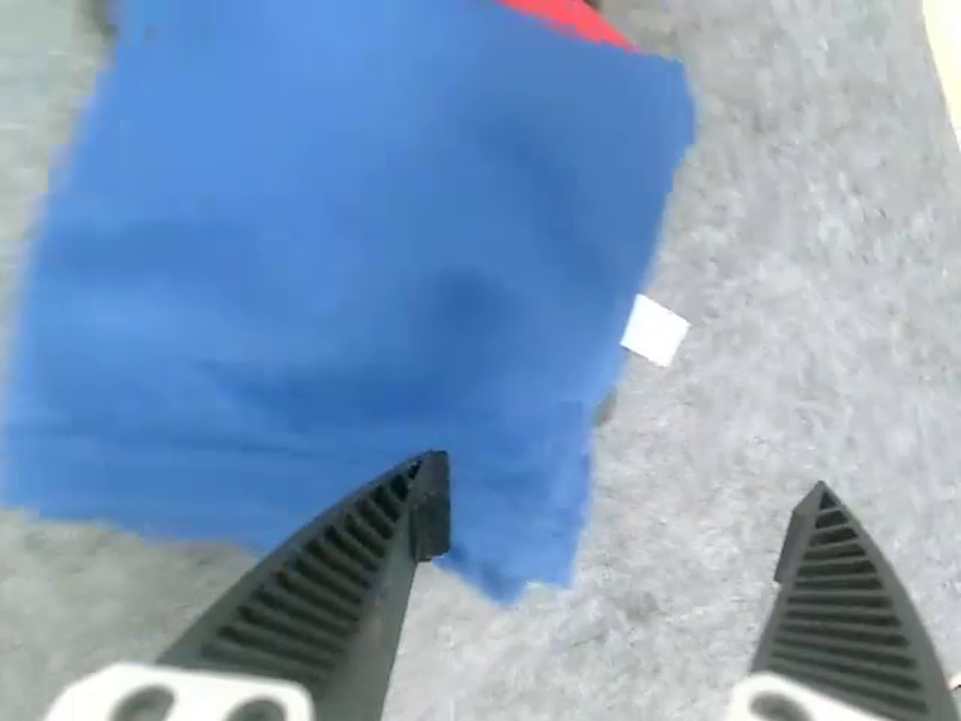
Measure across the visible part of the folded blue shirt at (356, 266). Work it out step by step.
Real span: about 15.0 cm
Edge pixels: (45, 208), (627, 317)
Span in the image = sqrt((627 - 45)^2 + (317 - 208)^2) = 592 px
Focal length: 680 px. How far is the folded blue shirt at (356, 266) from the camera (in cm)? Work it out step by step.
Distance = focal length * real span / span in the image = 680 * 15.0 / 592 = 17.2 cm
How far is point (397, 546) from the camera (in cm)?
10.8
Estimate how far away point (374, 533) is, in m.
0.107
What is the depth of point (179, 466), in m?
0.174
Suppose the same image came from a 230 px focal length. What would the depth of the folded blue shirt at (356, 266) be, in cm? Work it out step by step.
Distance = focal length * real span / span in the image = 230 * 15.0 / 592 = 5.8 cm
